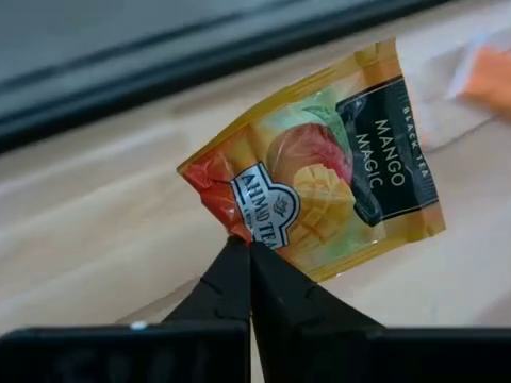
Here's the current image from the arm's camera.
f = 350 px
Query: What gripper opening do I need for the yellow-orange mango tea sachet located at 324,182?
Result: It's about 7 centimetres across.
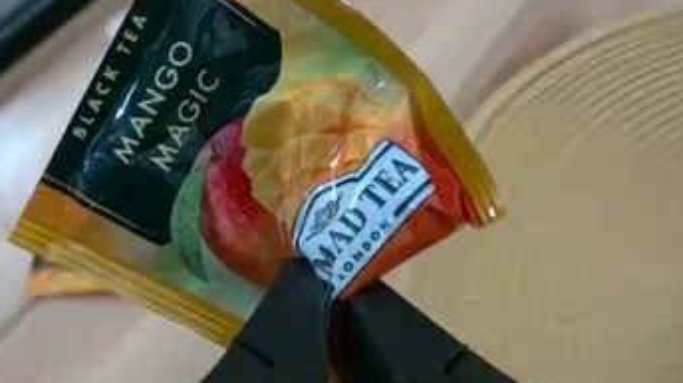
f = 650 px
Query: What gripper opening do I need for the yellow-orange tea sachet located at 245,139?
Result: It's about 6 centimetres across.
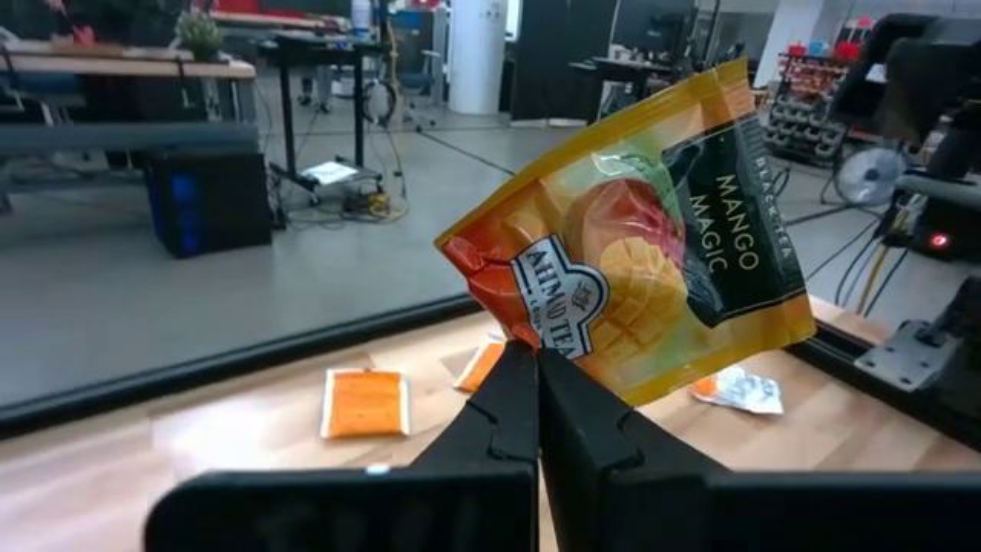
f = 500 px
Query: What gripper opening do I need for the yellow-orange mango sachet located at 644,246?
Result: It's about 7 centimetres across.
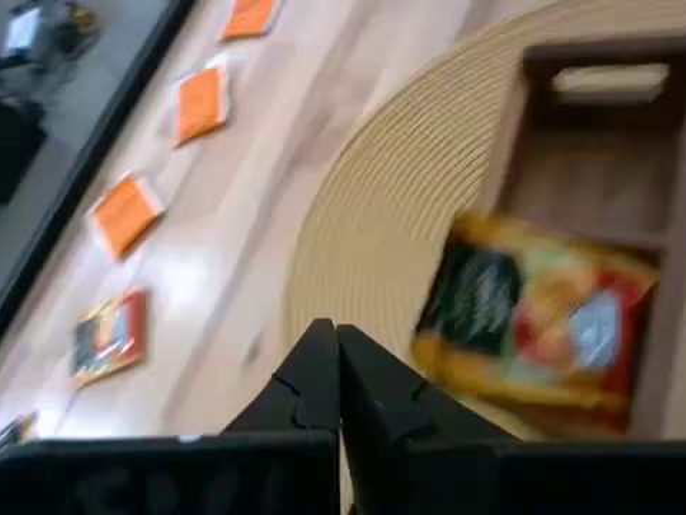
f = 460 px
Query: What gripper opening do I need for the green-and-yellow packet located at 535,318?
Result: It's about 8 centimetres across.
